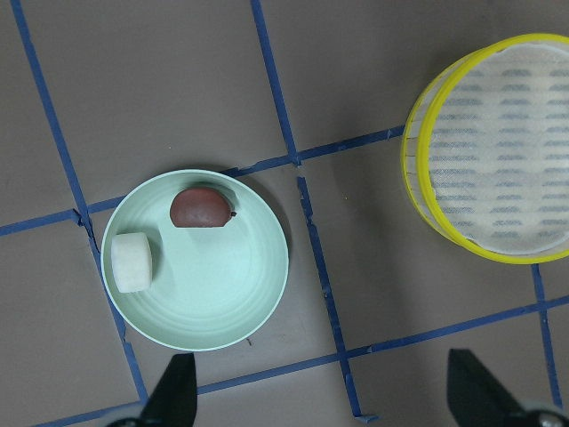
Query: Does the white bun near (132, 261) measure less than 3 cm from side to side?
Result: No
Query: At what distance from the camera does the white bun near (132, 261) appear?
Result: Approx. 42.9 cm
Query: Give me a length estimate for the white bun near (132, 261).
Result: Approx. 6.3 cm
